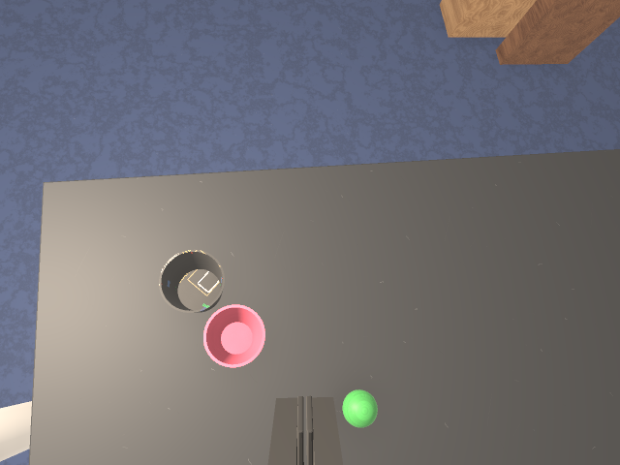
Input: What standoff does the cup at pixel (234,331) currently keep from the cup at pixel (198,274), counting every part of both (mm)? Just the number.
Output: 13
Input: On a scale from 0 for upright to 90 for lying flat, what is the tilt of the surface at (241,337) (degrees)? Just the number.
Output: 90
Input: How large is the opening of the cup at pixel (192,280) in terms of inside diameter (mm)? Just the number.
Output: 68
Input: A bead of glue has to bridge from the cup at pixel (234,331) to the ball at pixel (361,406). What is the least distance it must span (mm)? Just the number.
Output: 127
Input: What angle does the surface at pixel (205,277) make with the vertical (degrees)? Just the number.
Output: 89
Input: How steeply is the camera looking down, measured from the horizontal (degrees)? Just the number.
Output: 71
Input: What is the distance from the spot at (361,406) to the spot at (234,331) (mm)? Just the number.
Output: 180
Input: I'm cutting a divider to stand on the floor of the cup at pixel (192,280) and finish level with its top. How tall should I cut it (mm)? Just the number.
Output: 70
